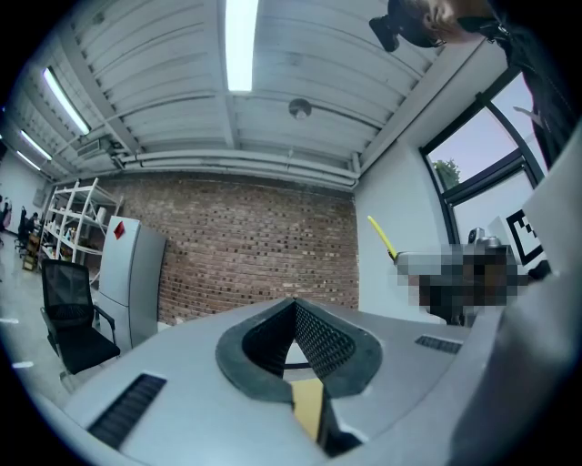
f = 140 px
Straight-line distance, the point at (252,300) to the point at (191,172) in cm? A rough figure will do. Just the number.
197
Which of these two is further from the camera: the point at (394,245), the point at (252,300)?
point at (252,300)
For this image, determine the depth of the point at (346,268). In cm, please. A rough figure will do. Just the number.
174
What's the camera depth reading for the point at (352,167) in cm? A rough figure will do. Just the number.
178
How distant is the point at (352,167) from the point at (394,245) in cm? A rough figure will do. Just the number.
121
What's the depth to the point at (191,172) in cm? A rough figure will do. Just the number.
166
